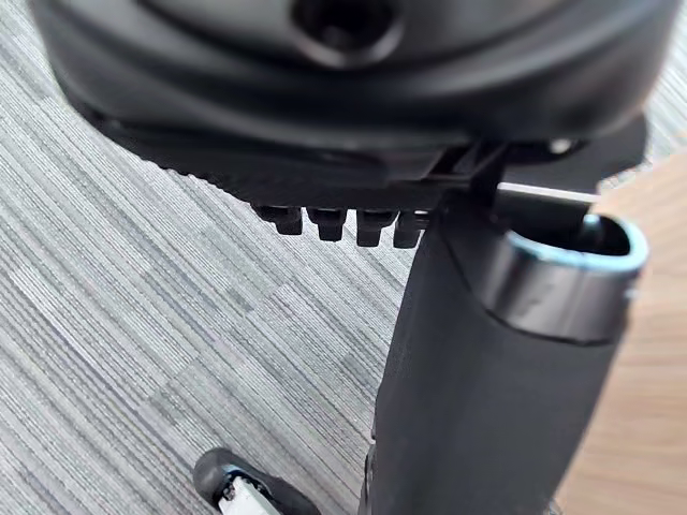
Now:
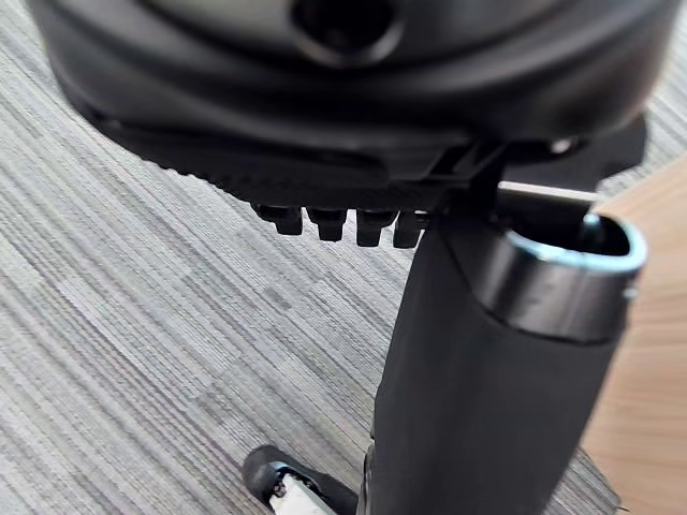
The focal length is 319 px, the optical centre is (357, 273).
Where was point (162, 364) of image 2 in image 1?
[116, 361]
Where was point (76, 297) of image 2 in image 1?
[29, 289]
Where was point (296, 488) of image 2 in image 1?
[246, 491]
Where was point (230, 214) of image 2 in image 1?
[195, 211]
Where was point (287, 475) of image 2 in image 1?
[237, 478]
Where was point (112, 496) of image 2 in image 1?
[58, 494]
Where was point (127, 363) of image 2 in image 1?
[79, 358]
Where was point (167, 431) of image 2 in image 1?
[118, 431]
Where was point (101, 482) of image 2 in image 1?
[47, 479]
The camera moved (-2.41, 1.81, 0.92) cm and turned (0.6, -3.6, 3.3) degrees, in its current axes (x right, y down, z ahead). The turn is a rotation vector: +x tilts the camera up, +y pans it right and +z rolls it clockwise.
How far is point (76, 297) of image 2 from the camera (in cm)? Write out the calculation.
Same point in image 1: (29, 289)
Lens distortion: small
Without the rotation = (29, 289) rotated by (-0.6, 3.6, -3.3) degrees = (69, 309)
Disparity in y = 309 - 297 = 12 px
Pixels from centre = 309 - 273 = 36 px
Depth = (focal length · move down - pixels from centre · move ahead) / disparity = (319 · 1.81 - 36 · 0.92) / 12 = (577.39 - 33.12) / 12 = 544.27 / 12 = 45.4 cm
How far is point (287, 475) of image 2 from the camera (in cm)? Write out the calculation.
Same point in image 1: (237, 478)
Lens distortion: small
Without the rotation = (237, 478) rotated by (-0.6, 3.6, -3.3) degrees = (270, 484)
Disparity in x = 270 - 287 = -17 px
Pixels from centre = 270 - 357 = -87 px
Depth = (focal length · move right - pixels from centre · move ahead) / disparity = (319 · (-2.41) - (-87) · 0.92) / (-17) = (-768.79 - (-80.04)) / (-17) = -688.75 / (-17) = 40.5 cm
